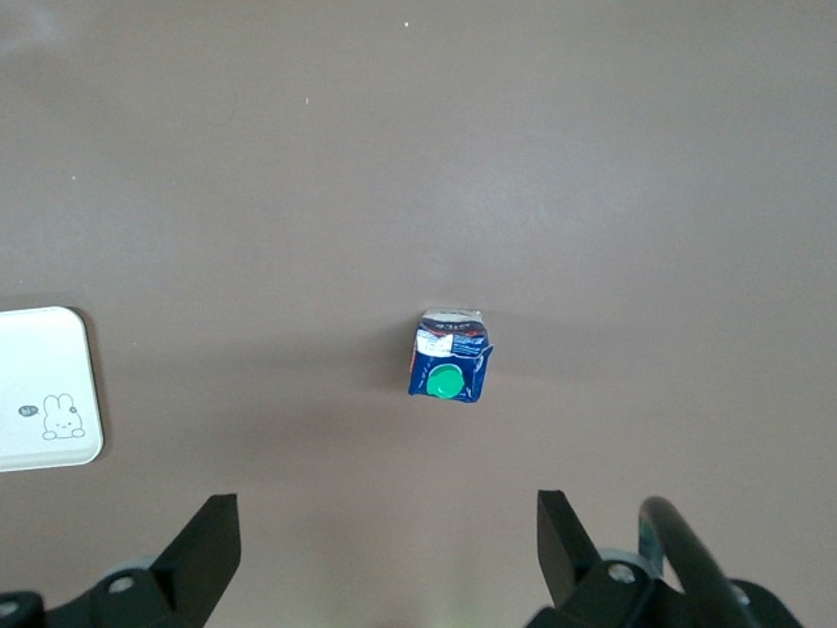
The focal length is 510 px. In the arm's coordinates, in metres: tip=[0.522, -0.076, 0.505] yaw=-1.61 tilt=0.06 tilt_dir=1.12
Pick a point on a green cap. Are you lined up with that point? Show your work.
Green cap: at (446, 382)
Where the gripper would land: (425, 350)
Gap right in the image ≈ 0.019 m
Gap up in the image ≈ -0.030 m
Image right, in the arm's axes = (cos(yaw), sin(yaw)) = (cos(-1.61), sin(-1.61)) = (-0.039, -0.999)
Image up, in the arm's axes = (-sin(yaw), cos(yaw)) = (0.999, -0.039)
Move = gap right * image right + gap up * image up = 0.019 * (-0.039, -0.999) + (-0.030) * (0.999, -0.039) = (-0.031, -0.018) m
Target = tip + move = (0.522, -0.076) + (-0.031, -0.018) = (0.491, -0.094) m
Distance to move = sqrt((-0.031)^2 + (-0.018)^2) = 0.036 m
Lined up (within 0.02 m)? 0.036 >= 0.02, so no
